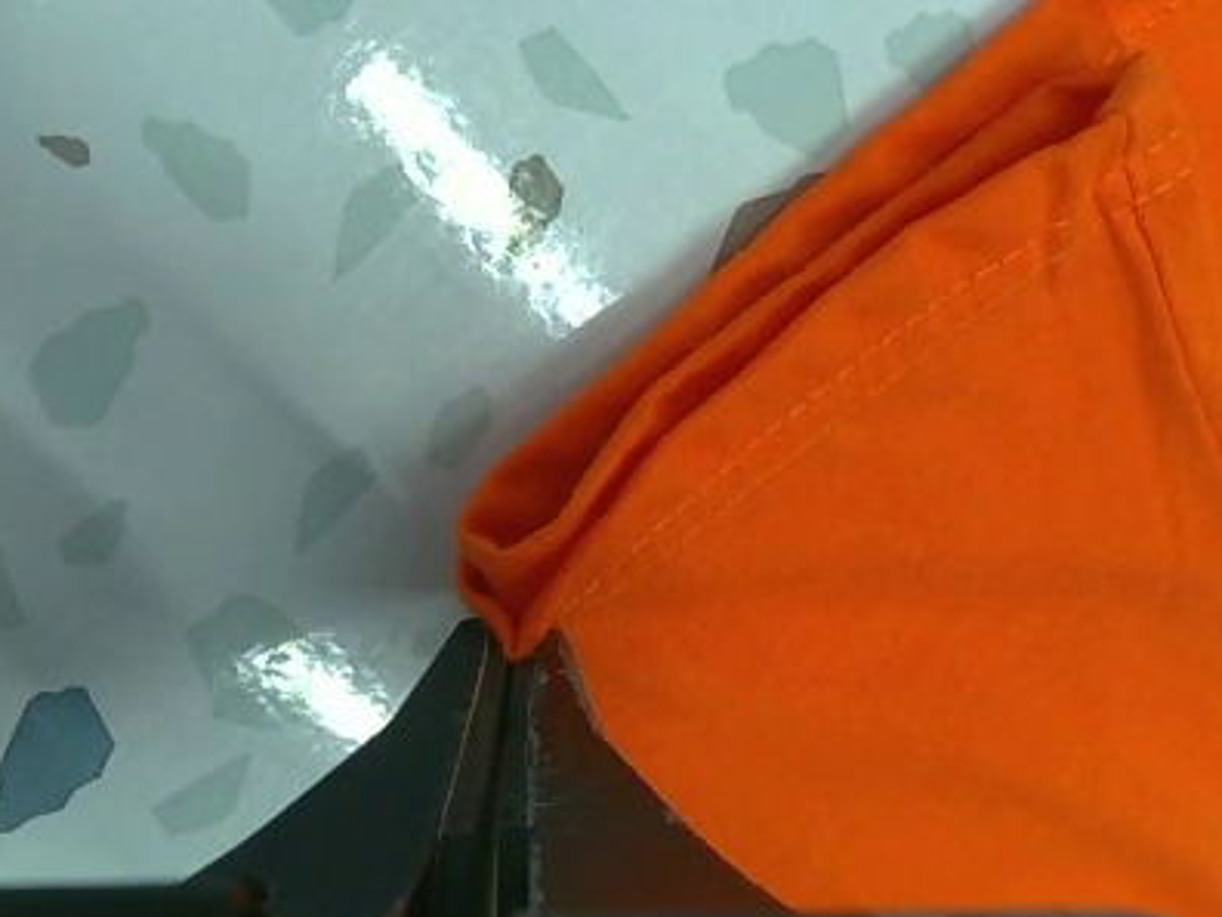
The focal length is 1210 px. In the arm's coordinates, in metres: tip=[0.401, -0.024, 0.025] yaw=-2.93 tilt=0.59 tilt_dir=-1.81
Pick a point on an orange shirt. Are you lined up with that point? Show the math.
Orange shirt: at (1056, 443)
Going straight down, the gripper lands at: (490, 614)
Offset right in the image ≈ 0.083 m
Offset up in the image ≈ 0.017 m
Image right, in the arm's axes = (cos(yaw), sin(yaw)) = (cos(-2.93), sin(-2.93)) = (-0.978, -0.210)
Image up, in the arm's axes = (-sin(yaw), cos(yaw)) = (0.210, -0.978)
Move = offset right × image right + offset up × image up = 0.083 × (-0.978, -0.210) + 0.017 × (0.210, -0.978) = (-0.078, -0.034) m
New position = tip + move = (0.401, -0.024) + (-0.078, -0.034) = (0.323, -0.058) m
Distance to move = √((-0.078)² + (-0.034)²) = 0.085 m
Lined up (within 0.02 m)? 0.085 ≥ 0.02, so no
